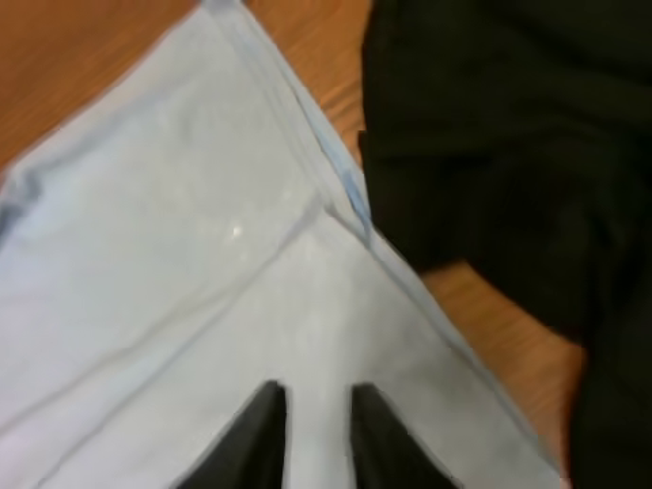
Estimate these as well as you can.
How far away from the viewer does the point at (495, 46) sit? 238 millimeters
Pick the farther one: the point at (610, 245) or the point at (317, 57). The point at (317, 57)
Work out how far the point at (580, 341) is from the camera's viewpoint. 232 millimeters
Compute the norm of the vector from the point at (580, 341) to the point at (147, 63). 295 millimeters
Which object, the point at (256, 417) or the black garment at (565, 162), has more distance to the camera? The black garment at (565, 162)
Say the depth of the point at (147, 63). 267 millimeters
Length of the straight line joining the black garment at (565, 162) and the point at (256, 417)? 215 millimeters
